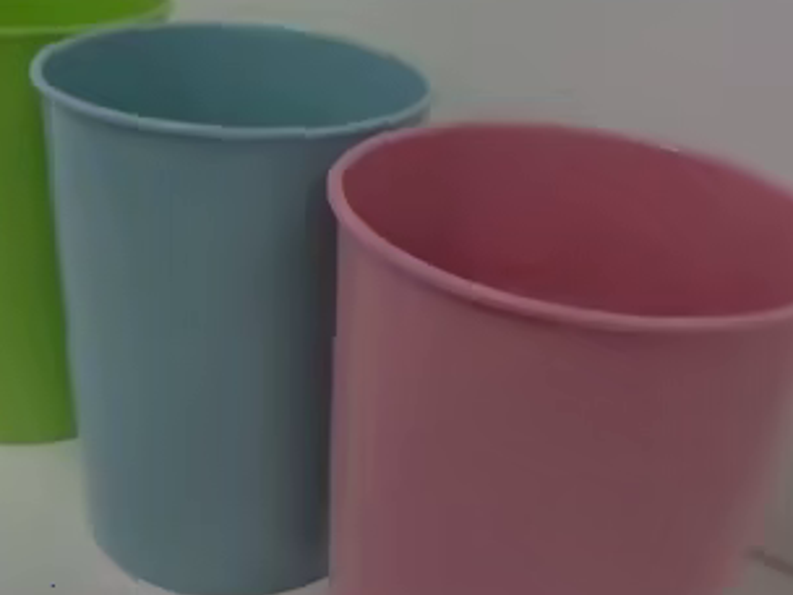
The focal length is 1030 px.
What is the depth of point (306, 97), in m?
0.50
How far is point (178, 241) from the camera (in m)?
0.38
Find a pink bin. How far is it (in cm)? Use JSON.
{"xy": [554, 421], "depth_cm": 27.6}
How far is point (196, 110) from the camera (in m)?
0.50
